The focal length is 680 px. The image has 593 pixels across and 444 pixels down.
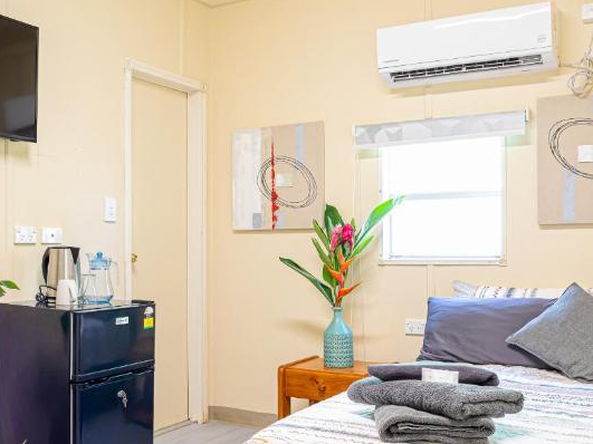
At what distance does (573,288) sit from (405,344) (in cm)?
110

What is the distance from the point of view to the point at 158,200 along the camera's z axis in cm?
436

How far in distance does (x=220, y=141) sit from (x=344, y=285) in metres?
1.36

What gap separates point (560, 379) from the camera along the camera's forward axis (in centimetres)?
281

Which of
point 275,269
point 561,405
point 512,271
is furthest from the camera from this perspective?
point 275,269

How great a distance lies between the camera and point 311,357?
4147 millimetres

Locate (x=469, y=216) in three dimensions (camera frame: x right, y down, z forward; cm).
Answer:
(99, -2, 397)

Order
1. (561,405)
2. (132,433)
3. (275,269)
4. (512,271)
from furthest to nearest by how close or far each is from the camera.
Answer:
(275,269), (512,271), (132,433), (561,405)

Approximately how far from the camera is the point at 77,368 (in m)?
2.87

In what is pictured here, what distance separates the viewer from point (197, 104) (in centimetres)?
468

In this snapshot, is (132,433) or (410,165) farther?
(410,165)

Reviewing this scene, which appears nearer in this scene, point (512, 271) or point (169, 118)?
point (512, 271)

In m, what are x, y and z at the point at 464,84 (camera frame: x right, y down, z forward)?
(0.93, -0.76, 3.94)

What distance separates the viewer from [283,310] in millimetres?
4414

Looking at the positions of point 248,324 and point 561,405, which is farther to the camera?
point 248,324

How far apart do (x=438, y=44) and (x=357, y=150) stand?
0.77m

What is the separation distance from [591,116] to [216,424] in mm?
2936

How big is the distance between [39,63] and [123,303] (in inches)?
52.5

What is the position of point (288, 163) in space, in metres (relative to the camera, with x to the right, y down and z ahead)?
(-0.05, -0.37, 4.43)

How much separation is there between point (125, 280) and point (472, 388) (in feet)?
8.20

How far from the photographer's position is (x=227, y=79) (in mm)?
4731

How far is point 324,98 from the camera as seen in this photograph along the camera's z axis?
4.38 metres

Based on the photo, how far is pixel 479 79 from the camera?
12.7ft
